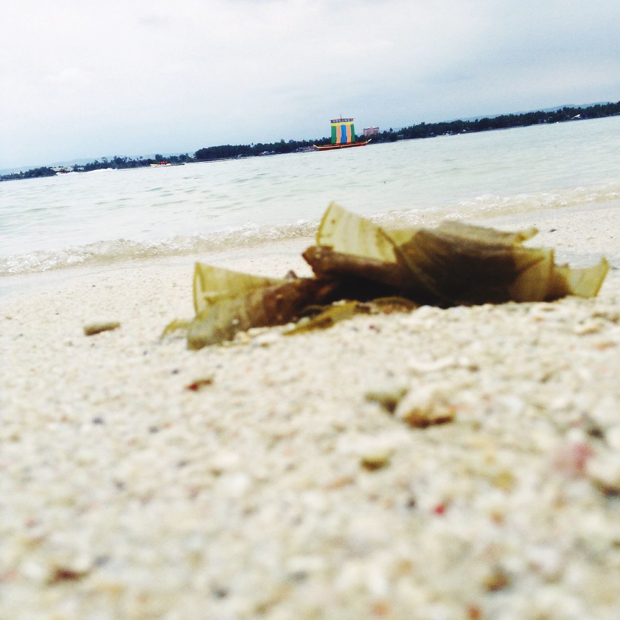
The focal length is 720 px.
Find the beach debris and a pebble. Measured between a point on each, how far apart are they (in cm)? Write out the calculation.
Beach debris: at (382, 276), depth ~ 18.5 cm
Pebble: at (426, 406), depth ~ 17.3 cm
Difference across the image ~ 3.3 cm
Depth difference = 18.5 - 17.3 = 1.2 cm
Straight-line distance = sqrt(difference across the image**2 + depth difference**2) = sqrt(3.3**2 + 1.2**2) = 3.5 cm
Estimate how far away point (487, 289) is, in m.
0.184
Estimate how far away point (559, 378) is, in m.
0.175
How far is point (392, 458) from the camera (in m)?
0.171
